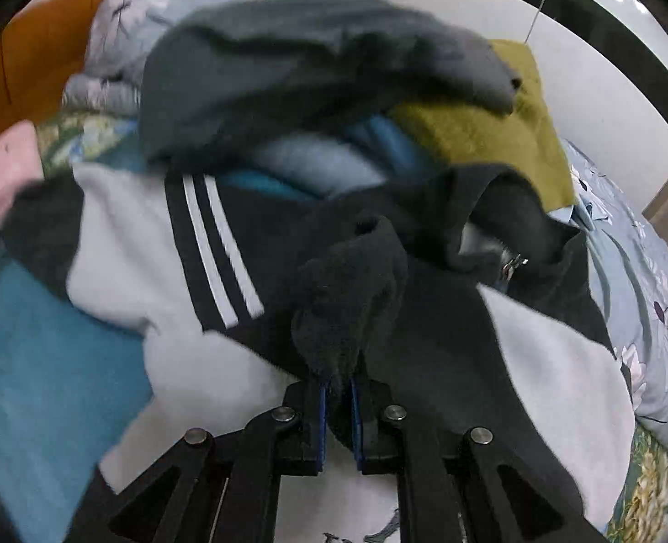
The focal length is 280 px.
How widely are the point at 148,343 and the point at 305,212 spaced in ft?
0.488

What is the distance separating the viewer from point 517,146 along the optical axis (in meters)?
0.201

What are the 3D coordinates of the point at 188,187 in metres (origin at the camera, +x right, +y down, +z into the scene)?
(-0.135, -0.080, 0.229)

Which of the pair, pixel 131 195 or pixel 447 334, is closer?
pixel 447 334

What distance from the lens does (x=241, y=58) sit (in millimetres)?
161

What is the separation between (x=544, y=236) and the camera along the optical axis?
179 mm

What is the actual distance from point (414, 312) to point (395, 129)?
157mm

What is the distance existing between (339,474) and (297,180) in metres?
0.245

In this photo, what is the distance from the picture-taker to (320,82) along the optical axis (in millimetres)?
181

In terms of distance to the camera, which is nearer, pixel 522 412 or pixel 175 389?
pixel 522 412

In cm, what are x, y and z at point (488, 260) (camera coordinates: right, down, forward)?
(10.8, -0.9, 17.5)

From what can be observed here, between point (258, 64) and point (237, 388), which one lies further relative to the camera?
point (258, 64)

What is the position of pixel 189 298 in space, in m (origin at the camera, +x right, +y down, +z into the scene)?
(-0.099, 0.018, 0.174)

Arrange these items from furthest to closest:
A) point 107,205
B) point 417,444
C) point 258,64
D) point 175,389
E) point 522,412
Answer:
point 107,205
point 258,64
point 175,389
point 522,412
point 417,444

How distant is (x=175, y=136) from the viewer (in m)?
0.180

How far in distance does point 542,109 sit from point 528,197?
19.4cm

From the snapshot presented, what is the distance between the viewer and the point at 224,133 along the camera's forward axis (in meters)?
0.200

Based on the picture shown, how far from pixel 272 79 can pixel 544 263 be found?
0.254 metres

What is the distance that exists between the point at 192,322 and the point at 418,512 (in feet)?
0.549

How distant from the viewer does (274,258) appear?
0.193m

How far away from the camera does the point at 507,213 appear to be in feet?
0.558

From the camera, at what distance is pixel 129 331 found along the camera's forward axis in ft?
0.545

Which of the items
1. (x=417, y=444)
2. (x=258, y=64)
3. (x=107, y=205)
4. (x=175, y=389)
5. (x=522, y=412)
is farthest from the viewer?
(x=107, y=205)
